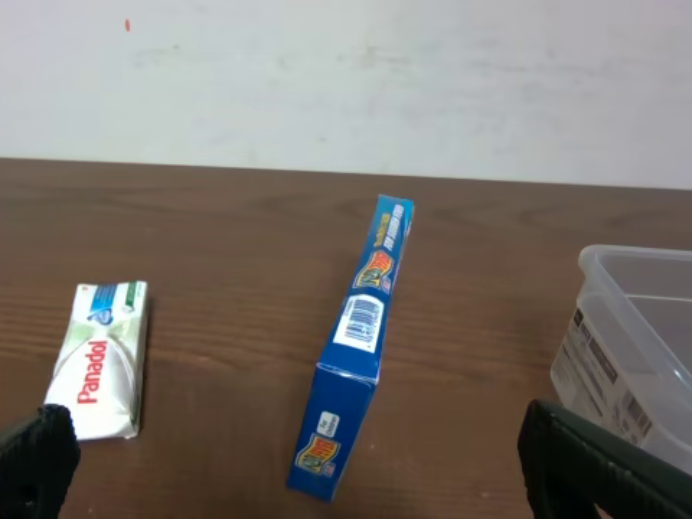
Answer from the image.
How much more must the gripper move forward for its fingers to be level with the container at (648,374)?
=> Approximately 10.5 cm.
Relative to the TCP, is the container at (648,374) off to the right? (yes/no)
=> Yes.
